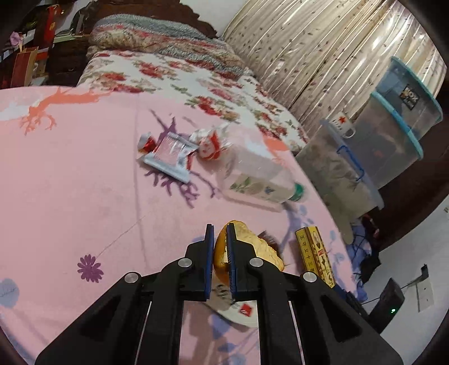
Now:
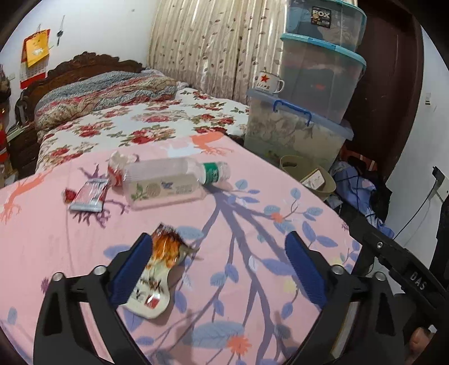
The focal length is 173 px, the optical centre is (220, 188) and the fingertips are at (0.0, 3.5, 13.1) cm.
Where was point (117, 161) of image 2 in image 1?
[226, 136]
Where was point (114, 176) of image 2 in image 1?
[215, 150]
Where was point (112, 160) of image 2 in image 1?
[221, 133]
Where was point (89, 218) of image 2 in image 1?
[170, 186]
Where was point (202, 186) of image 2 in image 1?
[285, 201]
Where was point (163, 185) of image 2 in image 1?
[265, 189]
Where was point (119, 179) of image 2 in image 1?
[214, 155]
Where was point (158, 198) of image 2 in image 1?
[251, 197]
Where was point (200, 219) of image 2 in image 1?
[280, 233]
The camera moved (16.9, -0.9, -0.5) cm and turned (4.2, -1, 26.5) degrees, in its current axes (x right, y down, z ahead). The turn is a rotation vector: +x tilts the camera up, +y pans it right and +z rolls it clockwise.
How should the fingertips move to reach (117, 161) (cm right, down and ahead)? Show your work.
Match in image 1: (226, 136)
Lens distortion: too large to triangulate
Depth by eye: about 27.7 cm
Right of the camera: about -19.1 cm
Down from the camera: about -5.1 cm
Offset = (right, down, depth) - fingertips = (-19.1, -5.1, 27.7) - (0.0, 3.5, 13.1) = (-19.1, -8.6, 14.6) cm
Between the fingers? no
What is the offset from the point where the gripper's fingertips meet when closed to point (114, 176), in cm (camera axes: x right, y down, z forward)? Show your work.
Match in image 1: (215, 150)
Lens distortion: too large to triangulate
Depth by eye: about 27.6 cm
Right of the camera: about -19.6 cm
Down from the camera: about -2.3 cm
Offset = (right, down, depth) - fingertips = (-19.6, -2.3, 27.6) - (0.0, 3.5, 13.1) = (-19.6, -5.8, 14.5) cm
Between the fingers? no
